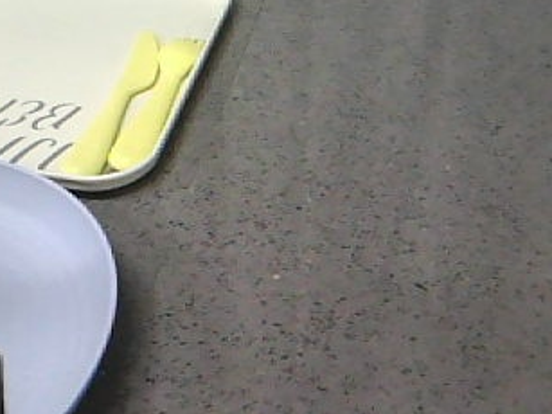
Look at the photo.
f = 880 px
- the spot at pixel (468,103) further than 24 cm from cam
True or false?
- True.
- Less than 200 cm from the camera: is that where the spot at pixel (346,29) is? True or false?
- True.
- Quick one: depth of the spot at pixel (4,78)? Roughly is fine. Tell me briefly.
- 55 cm from the camera.
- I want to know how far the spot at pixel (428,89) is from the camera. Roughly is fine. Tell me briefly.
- 56 cm.
